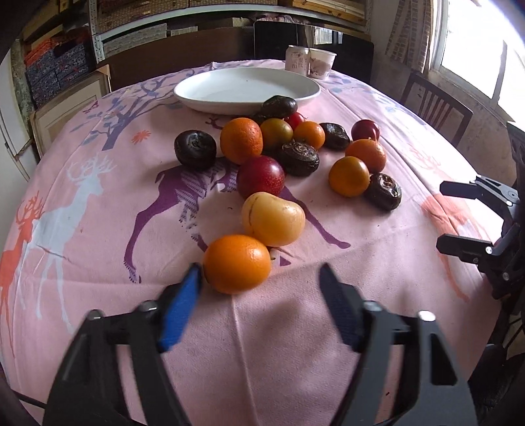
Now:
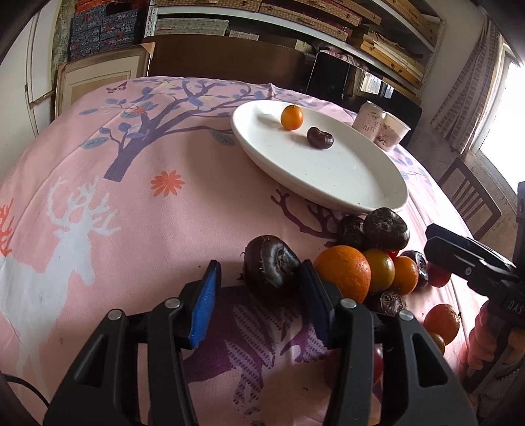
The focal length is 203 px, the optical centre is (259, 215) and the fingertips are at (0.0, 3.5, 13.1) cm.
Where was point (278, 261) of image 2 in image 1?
[191, 142]
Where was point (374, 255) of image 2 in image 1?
[269, 121]
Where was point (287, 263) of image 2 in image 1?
[202, 142]
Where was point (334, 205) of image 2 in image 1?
[247, 109]
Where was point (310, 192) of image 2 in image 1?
[227, 106]
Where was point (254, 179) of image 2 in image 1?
[194, 118]
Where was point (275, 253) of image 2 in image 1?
[189, 139]
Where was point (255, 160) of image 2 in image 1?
[192, 106]
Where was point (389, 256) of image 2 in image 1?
[285, 121]
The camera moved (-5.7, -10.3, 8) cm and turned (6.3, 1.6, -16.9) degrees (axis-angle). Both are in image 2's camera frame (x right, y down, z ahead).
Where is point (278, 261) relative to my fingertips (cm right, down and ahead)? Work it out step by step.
Match in image 1: (191, 142)
Lens distortion: too large to triangulate
Depth ~ 10.9 cm
Right of the camera = (x - centre x) * depth / focal length = (278 - 259) * 10.9 / 203 = 1.0 cm
Down from the camera = (y - centre y) * depth / focal length = (261 - 215) * 10.9 / 203 = 2.5 cm
Offset = (right, down, depth) - fingertips = (1.0, 2.5, 10.9) - (0.0, 3.5, 13.1) = (1.0, -1.0, -2.2) cm
Would the fingertips close on that exact spot? maybe
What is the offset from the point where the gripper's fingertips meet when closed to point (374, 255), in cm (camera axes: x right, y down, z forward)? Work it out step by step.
Match in image 1: (269, 121)
Lens distortion: too large to triangulate
Depth ~ 13.3 cm
Right of the camera ~ 8.7 cm
Down from the camera ~ 3.0 cm
Offset = (right, down, depth) - fingertips = (8.7, 3.0, 13.3) - (0.0, 3.5, 13.1) = (8.7, -0.5, 0.2) cm
Would the fingertips close on that exact spot? no
